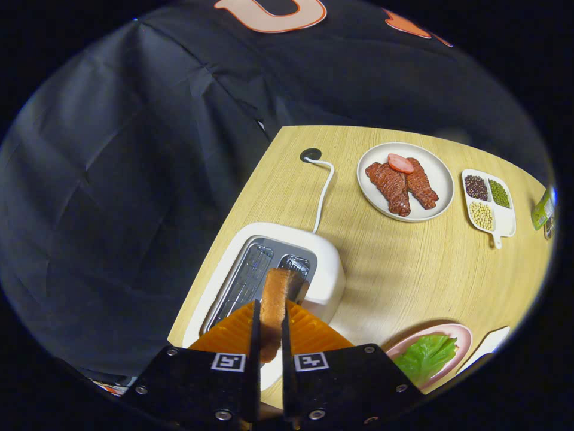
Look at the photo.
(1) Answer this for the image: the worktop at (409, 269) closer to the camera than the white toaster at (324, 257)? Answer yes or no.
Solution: no
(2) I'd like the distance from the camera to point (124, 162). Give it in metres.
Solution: 0.465 metres
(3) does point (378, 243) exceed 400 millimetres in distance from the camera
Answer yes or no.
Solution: no
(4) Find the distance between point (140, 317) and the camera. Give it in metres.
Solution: 0.550 metres
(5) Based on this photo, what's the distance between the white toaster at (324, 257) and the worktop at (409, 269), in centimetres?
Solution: 20.9 centimetres
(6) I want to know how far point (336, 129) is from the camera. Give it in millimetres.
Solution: 504 millimetres
